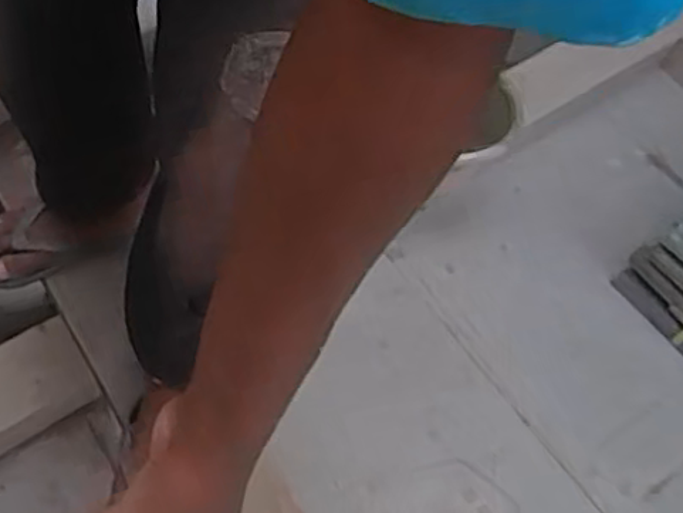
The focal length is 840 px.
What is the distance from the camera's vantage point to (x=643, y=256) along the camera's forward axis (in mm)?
1479

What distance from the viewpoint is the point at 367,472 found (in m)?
1.339

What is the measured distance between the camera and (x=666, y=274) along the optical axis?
144.1 centimetres

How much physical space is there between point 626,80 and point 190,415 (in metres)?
1.570

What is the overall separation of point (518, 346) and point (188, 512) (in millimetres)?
1129

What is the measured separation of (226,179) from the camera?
52.4cm

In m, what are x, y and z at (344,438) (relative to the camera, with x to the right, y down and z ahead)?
(-0.004, 0.276, 1.357)

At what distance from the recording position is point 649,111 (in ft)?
5.636

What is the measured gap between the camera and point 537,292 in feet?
4.940

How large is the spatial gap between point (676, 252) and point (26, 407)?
1.029 m

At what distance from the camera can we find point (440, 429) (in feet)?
4.539

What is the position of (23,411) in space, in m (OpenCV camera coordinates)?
(-0.482, 0.232, 1.242)

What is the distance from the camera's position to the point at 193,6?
50.6cm

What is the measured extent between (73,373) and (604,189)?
103.7 cm

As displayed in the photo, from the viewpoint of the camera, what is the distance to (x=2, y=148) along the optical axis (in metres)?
1.050

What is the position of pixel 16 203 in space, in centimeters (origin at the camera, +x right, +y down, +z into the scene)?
(-40.8, -6.5, 100.6)
